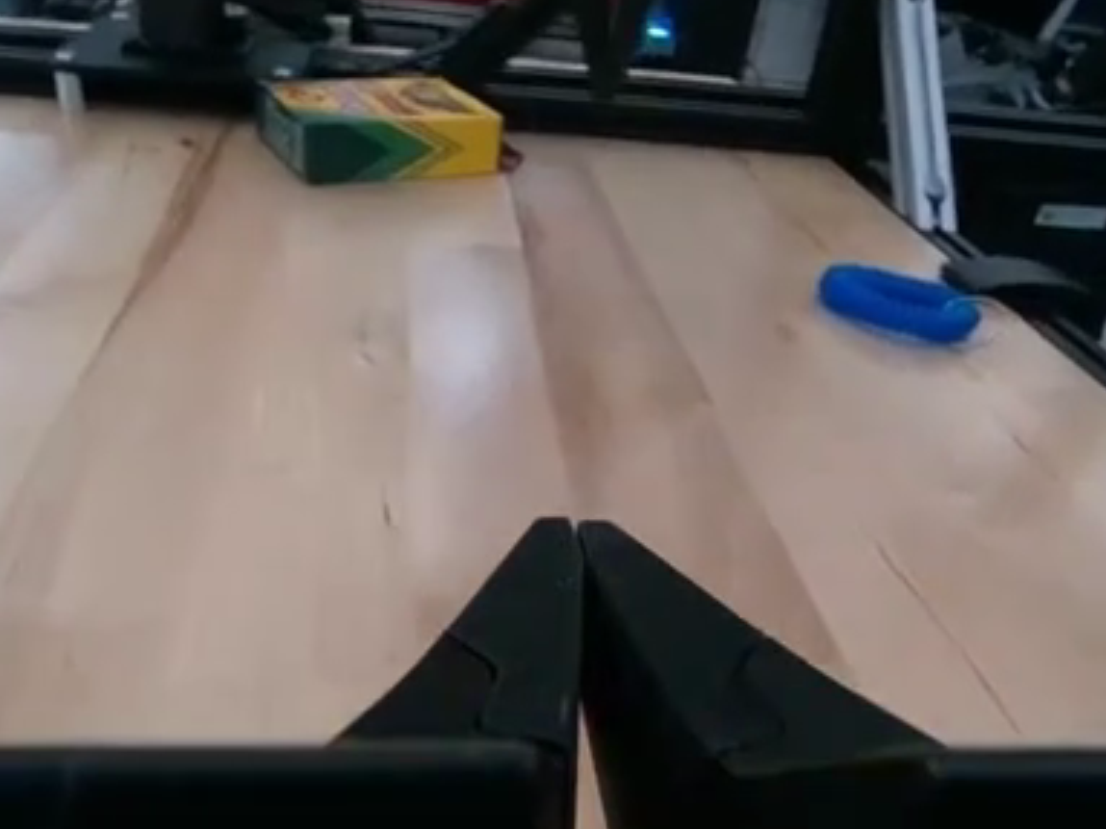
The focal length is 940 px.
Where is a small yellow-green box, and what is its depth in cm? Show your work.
Location: (365, 128)
Endpoints: (264, 135), (500, 123)
Apparent size = √((500 - 264)² + (135 - 123)²) = 236 px
Real size ≈ 11.0 cm
Depth = focal length × real size / apparent size = 940 × 11.0 / 236 = 43.8 cm
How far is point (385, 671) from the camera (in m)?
0.185
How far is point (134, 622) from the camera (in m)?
0.189
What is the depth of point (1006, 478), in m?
0.267
